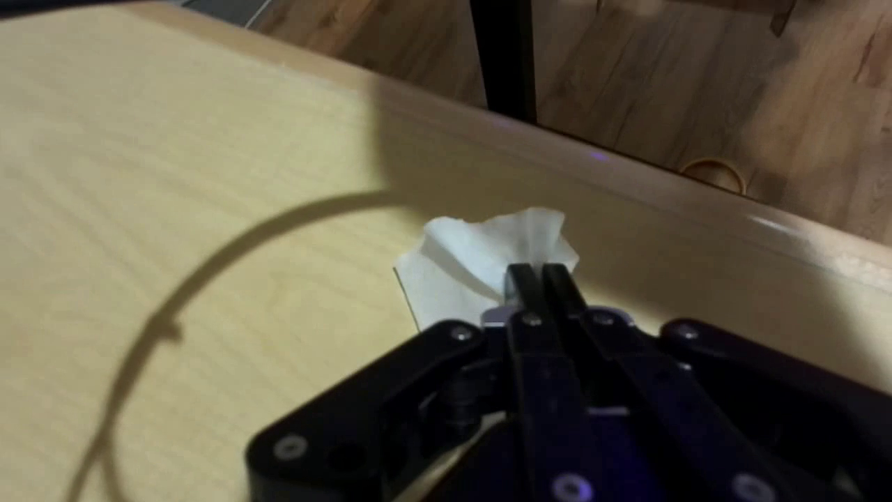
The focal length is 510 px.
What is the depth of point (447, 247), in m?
0.180
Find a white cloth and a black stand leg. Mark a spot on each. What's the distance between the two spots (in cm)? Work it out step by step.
White cloth: pixel (450, 270), depth ≈ 18.3 cm
Black stand leg: pixel (506, 79), depth ≈ 86.3 cm
Gap in the image plane ≈ 31.4 cm
Depth gap = 86.3 - 18.3 = 68.0 cm
Distance = √(gap in the image plane² + depth gap²) = √(31.4² + 68.0²) = 74.9 cm
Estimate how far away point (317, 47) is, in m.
1.405
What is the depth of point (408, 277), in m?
0.188
